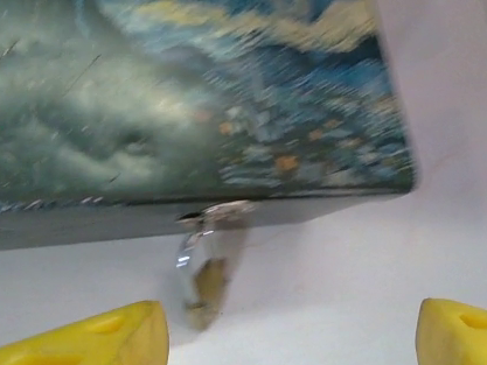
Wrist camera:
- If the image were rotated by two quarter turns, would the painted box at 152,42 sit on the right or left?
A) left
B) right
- B)
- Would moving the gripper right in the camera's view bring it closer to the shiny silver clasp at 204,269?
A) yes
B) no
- B)
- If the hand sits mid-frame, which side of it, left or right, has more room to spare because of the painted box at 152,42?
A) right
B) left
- A)
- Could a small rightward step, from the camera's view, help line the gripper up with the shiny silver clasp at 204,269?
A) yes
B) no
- B)
